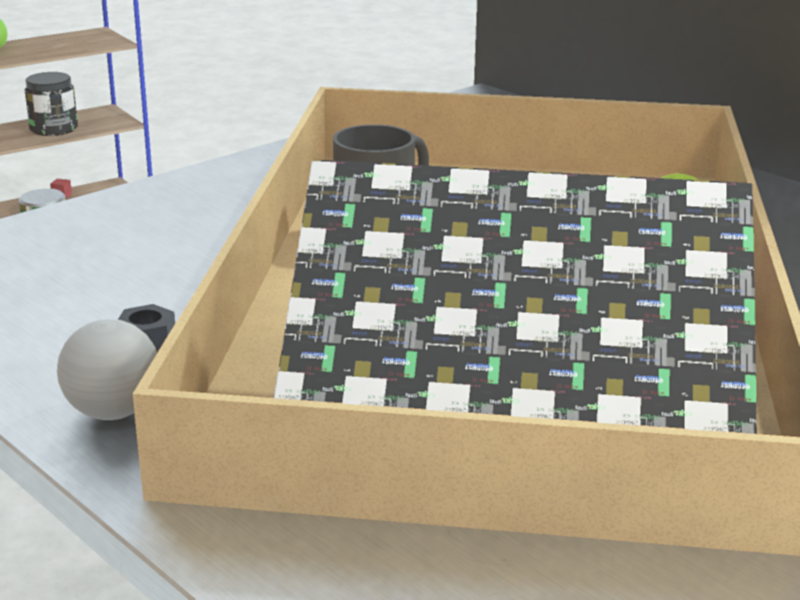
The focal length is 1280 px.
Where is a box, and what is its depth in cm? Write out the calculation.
Position in the image: (525, 295)
Opposite edges: (294, 274), (754, 308)
Size in the image = √((754 − 294)² + (308 − 274)²) = 461 px
Real size ≈ 28.7 cm
Distance = focal length × real size ÷ size in the image = 1280 × 28.7 ÷ 461 = 79.7 cm
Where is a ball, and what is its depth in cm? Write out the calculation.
Position in the image: (104, 367)
Opposite edges: (85, 414), (120, 320)
Size in the image = √((120 − 85)² + (414 − 320)²) = 100 px
Real size ≈ 6.5 cm
Distance = focal length × real size ÷ size in the image = 1280 × 6.5 ÷ 100 = 83.2 cm
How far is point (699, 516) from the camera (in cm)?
72.9
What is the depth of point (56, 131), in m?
2.350
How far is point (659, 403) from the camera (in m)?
0.761
